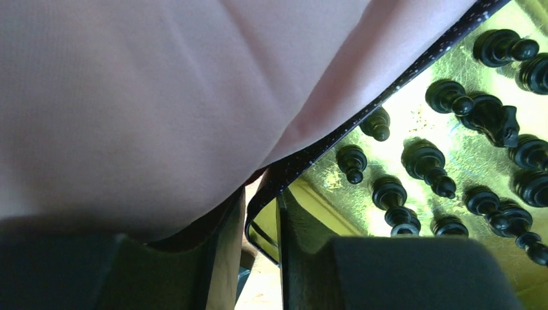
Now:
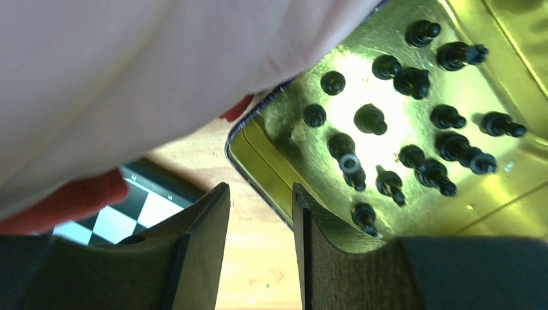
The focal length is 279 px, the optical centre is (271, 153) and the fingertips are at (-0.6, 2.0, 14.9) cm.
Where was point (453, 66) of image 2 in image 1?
[546, 89]
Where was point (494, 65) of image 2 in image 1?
out of view
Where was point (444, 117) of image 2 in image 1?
[533, 157]
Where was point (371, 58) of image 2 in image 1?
[425, 86]
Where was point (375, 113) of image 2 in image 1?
[433, 158]
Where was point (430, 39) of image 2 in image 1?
[515, 60]
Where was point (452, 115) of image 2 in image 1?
[545, 155]
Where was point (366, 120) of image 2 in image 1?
[417, 163]
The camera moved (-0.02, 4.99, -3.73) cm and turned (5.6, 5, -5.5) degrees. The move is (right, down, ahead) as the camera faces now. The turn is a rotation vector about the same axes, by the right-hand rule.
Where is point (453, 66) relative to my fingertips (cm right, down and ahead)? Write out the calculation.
Same point in image 1: (546, 89)
Lens distortion: small
Corrected for the turn = (546, 89) rotated by (-5.6, -5, 5.5) degrees = (502, 144)
Shift in y = 144 - 66 = 78 px
Pixels from centre = 144 - 153 = -9 px
Depth = (focal length * move down - pixels from centre * move ahead) / shift = (279 * 4.99 - (-9) * (-3.73)) / 78 = (1392.21 - 33.57) / 78 = 1358.64 / 78 = 17.4 cm
Right of the camera: about 11.5 cm
Down from the camera: about -5.5 cm
From the fingertips = (right, down, depth) - fingertips = (11.5, -5.5, 17.4) - (-0.6, 2.0, 14.9) = (12.1, -7.5, 2.5) cm
Between the fingers? no
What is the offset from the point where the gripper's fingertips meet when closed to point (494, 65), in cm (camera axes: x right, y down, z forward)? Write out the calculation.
Same point in image 1: out of view, so can't triangulate
Estimated depth: about 17.6 cm
Right of the camera = (x - centre x) * depth / focal length = (494 - 271) * 17.6 / 279 = 14.1 cm
Down from the camera = (y - centre y) * depth / focal length = (65 - 153) * 17.6 / 279 = -5.6 cm
From the fingertips = (right, down, depth) - fingertips = (14.1, -5.6, 17.6) - (-0.6, 2.0, 14.9) = (14.7, -7.6, 2.7) cm
Between the fingers? no
